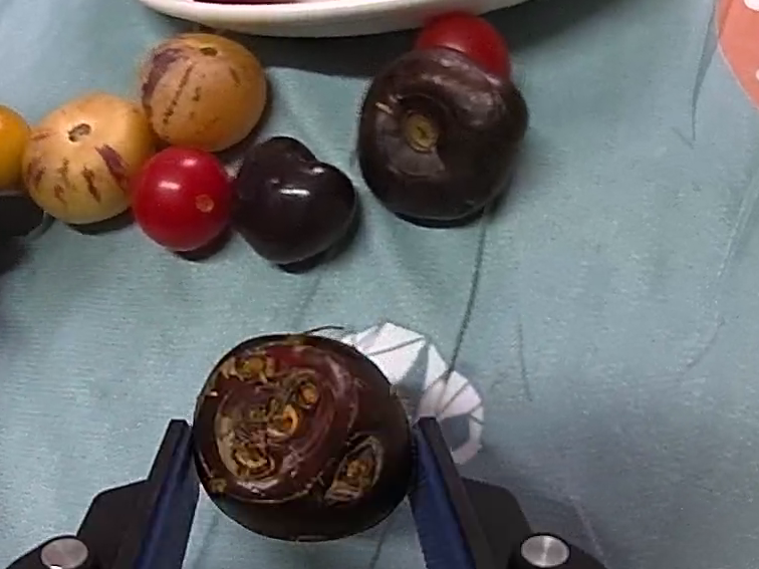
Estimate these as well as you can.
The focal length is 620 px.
Operator: Jaw opening for the small dark purple fruit at 301,429? Report lengths in millimetres.
Robot: About 40 mm.
Operator: Find the depth of the small dark purple fruit at 301,429. Report lengths in millimetres.
Robot: About 104 mm.
